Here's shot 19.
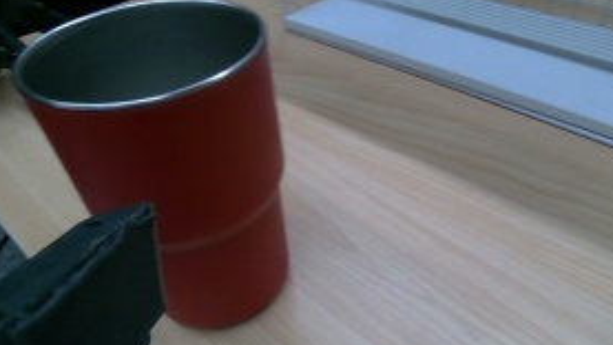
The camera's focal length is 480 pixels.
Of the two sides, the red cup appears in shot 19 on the left.
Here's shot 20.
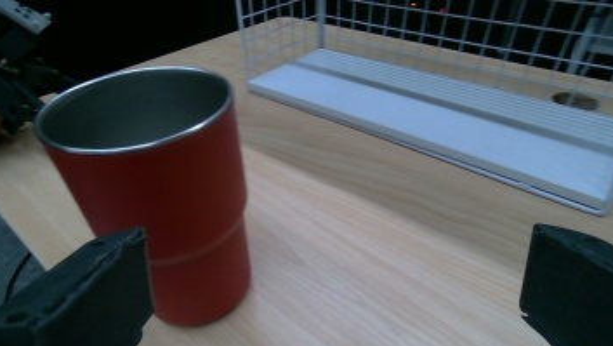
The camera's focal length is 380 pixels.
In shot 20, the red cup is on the left.
